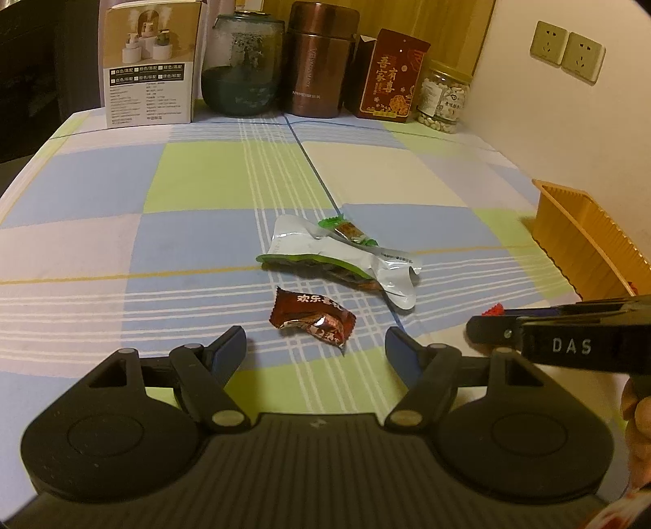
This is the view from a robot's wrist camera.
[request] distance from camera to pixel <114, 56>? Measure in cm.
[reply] 26.8 cm
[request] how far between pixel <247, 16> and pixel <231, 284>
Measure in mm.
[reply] 384 mm
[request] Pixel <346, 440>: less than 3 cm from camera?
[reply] no
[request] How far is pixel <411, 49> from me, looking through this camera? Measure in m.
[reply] 0.418 m
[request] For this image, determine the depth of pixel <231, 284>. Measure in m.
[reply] 0.196 m
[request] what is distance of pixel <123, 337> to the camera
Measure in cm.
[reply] 14.9 cm
